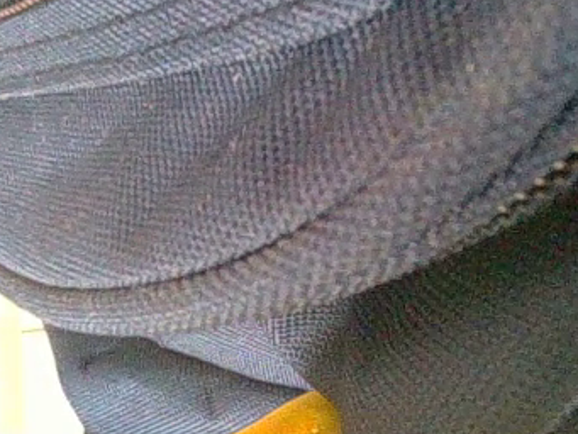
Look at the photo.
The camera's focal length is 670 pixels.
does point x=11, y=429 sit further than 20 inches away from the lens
Yes

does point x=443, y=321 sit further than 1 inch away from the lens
Yes

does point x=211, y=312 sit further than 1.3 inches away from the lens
Yes

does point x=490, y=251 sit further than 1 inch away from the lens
Yes

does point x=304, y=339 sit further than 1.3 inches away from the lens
Yes

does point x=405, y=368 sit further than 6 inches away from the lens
No

